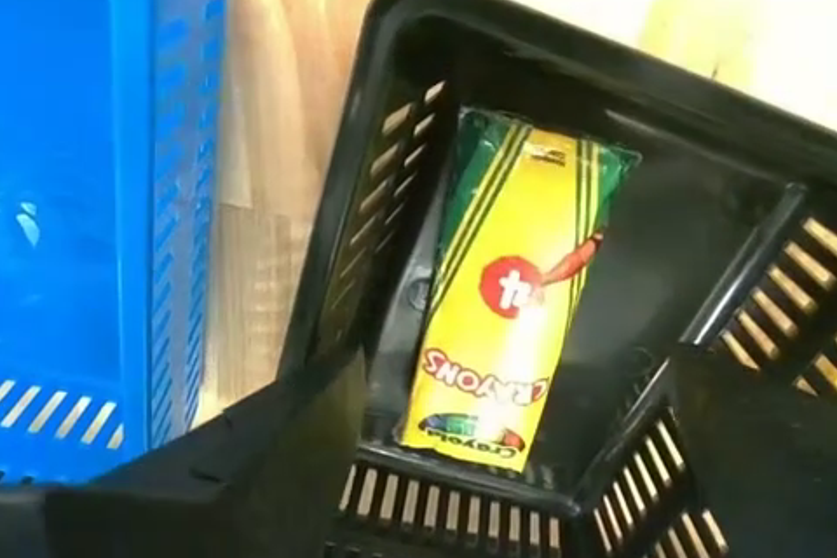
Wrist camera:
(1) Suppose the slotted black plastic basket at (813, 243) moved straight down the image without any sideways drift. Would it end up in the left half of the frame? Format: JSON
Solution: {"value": "no"}
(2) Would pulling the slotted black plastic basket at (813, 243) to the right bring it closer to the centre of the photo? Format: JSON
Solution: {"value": "no"}
